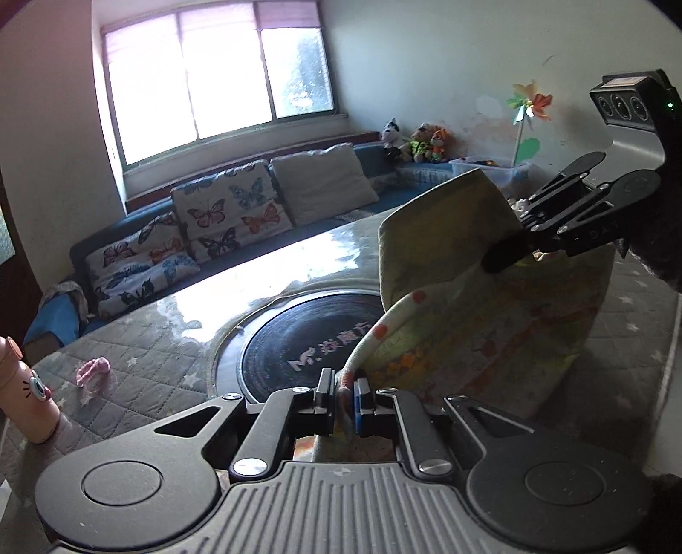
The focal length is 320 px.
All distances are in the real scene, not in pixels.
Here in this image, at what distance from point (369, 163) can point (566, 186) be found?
2.087 meters

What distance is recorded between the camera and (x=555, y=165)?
1.317 metres

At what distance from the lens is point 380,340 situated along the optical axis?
0.525ft

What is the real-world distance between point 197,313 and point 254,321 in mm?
119

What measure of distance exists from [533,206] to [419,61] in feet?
7.296

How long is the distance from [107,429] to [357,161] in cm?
203.5

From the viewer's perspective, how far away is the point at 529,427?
0.070 meters

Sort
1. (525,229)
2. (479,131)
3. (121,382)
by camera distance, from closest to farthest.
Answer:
(525,229), (121,382), (479,131)

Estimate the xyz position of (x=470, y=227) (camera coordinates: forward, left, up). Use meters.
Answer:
(0.199, -0.085, 0.048)

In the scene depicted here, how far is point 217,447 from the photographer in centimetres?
6.9

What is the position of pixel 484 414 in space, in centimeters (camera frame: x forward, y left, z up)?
(8.3, -4.1, -3.4)

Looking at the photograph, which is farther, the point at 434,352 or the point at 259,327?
the point at 259,327

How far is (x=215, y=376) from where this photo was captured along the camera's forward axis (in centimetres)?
34.5

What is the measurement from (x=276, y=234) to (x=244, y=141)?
1.133m

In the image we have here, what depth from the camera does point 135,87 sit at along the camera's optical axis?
1688 mm

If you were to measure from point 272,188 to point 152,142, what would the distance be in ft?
4.231

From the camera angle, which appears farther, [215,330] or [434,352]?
[215,330]

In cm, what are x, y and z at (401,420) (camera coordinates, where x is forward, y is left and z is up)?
(8.4, -1.6, -3.4)

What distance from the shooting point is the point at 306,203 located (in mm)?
1856

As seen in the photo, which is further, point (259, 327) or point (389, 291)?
point (259, 327)

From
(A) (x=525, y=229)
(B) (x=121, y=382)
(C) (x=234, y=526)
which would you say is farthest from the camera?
(B) (x=121, y=382)

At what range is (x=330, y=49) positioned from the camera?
7.670ft

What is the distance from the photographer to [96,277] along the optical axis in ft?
4.342
